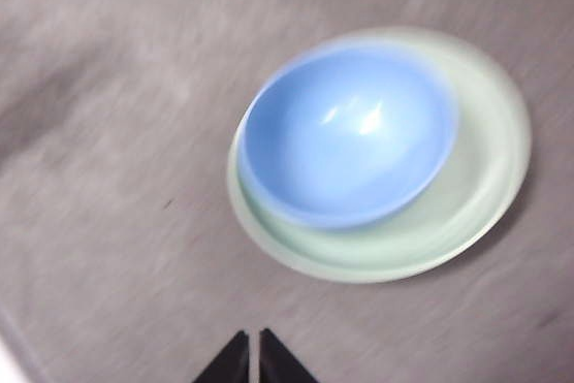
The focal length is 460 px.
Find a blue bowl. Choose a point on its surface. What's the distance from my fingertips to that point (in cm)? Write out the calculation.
Where the fingertips would meet: at (255, 345), depth ≈ 12.3 cm
Blue bowl: at (348, 132), depth ≈ 35.3 cm
Ahead = object depth − fingertip depth = 35.3 − 12.3 = 23.0 cm
Right of the fingertips ≈ 7.2 cm
Down from the fingertips ≈ -10.7 cm
Straight-line distance = √(ahead² + right² + down²) = √(23.0² + 7.2² + (-10.7)²) = 26.4 cm
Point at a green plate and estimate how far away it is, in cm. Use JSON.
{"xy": [476, 186], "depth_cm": 31.6}
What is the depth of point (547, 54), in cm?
35.8
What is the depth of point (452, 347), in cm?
28.0
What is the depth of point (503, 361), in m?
0.27
